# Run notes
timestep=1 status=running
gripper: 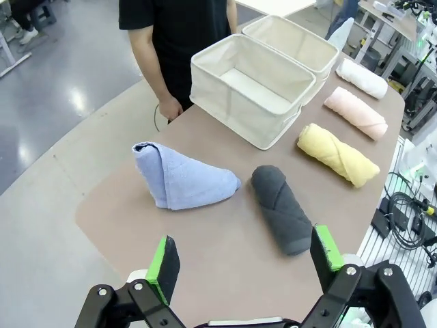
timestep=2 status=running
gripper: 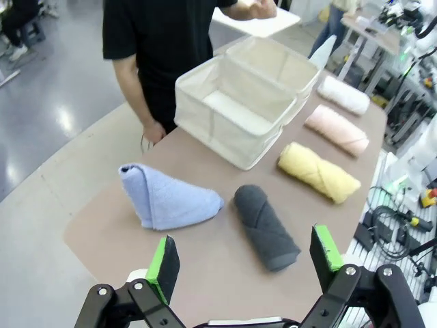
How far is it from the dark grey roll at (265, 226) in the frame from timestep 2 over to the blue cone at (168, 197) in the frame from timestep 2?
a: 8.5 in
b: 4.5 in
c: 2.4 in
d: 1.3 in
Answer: a
